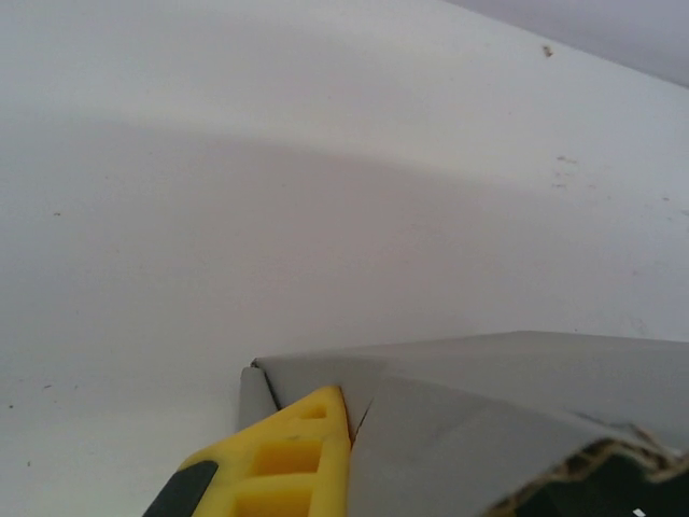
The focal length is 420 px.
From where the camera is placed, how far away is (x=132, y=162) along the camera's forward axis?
0.18 metres

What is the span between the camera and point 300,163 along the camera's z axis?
8.73 inches

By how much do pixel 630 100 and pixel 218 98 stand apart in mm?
403

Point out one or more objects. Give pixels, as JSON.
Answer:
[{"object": "box", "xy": [518, 392]}]

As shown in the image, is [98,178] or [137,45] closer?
[98,178]

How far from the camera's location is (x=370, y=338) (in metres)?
0.20

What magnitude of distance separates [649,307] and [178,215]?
1.048 feet

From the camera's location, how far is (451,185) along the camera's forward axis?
26.2 centimetres

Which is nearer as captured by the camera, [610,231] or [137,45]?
[137,45]

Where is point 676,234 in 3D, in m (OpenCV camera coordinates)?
(0.283, -0.020, 0.352)

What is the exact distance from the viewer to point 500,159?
0.957ft

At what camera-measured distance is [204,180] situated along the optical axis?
19.6cm

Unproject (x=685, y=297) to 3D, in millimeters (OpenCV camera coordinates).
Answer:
(266, 30, 323)

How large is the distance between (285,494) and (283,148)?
18.6 cm

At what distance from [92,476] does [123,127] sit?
0.14 metres

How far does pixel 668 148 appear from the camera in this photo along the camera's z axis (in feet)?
1.32

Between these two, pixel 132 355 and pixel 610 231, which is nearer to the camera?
pixel 132 355

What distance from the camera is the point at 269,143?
0.716 ft
